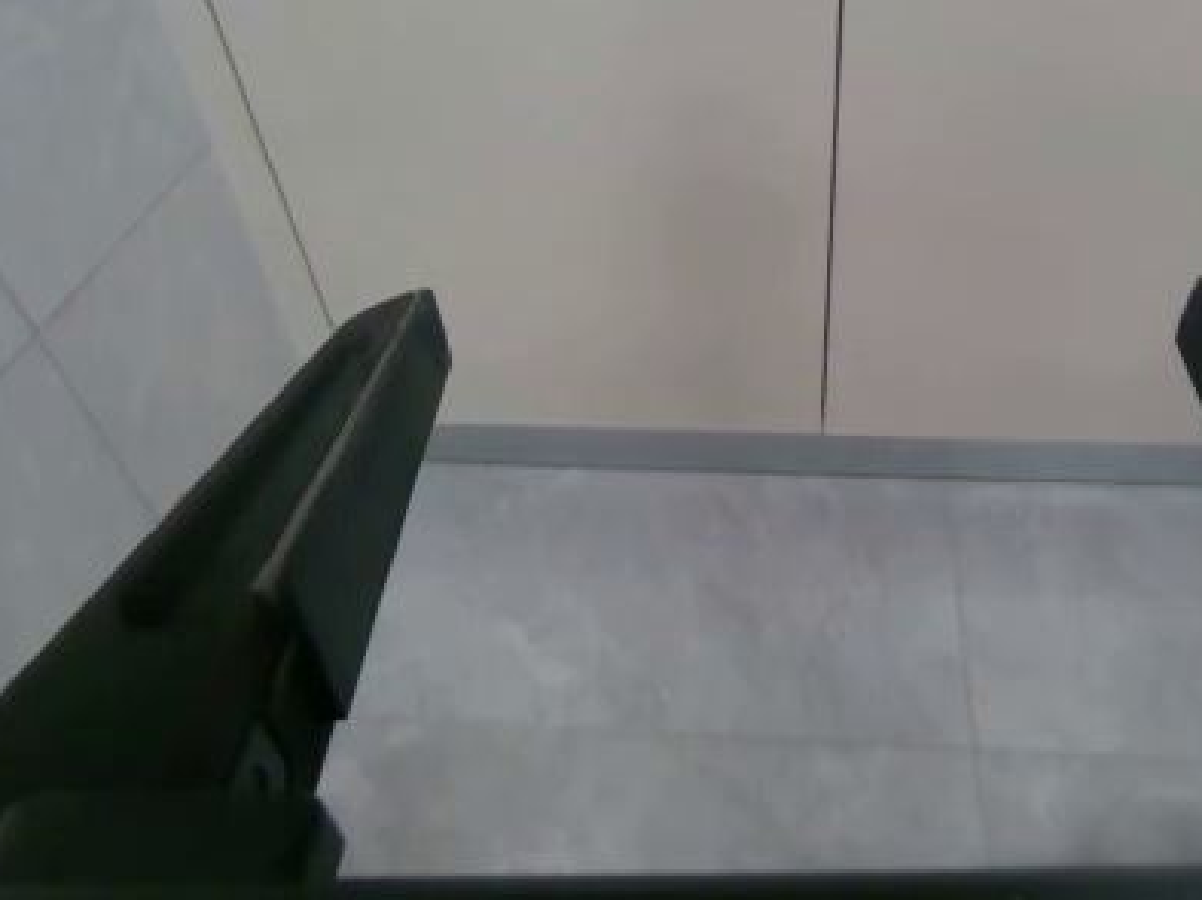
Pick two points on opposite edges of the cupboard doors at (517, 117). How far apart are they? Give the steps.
Physical size ≈ 40.2 cm
Edges: (257, 117), (831, 117)
Apparent size = 831 - 257 = 574 px
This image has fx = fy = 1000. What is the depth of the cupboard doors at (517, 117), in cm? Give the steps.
Depth = focal length · physical size / apparent size = 1000 · 40.2 / 574 = 70.0 cm
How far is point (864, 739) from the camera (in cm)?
81.9
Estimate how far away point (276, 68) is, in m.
0.667
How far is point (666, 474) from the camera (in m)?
1.009
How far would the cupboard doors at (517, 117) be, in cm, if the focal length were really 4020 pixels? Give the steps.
Depth = focal length · physical size / apparent size = 4020 · 40.2 / 574 = 281.5 cm
